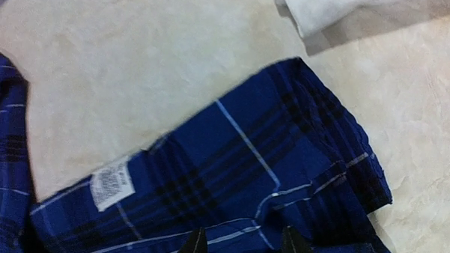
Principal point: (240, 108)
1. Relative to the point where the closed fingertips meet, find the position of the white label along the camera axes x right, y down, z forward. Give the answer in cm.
(-11.9, 1.5, 11.0)
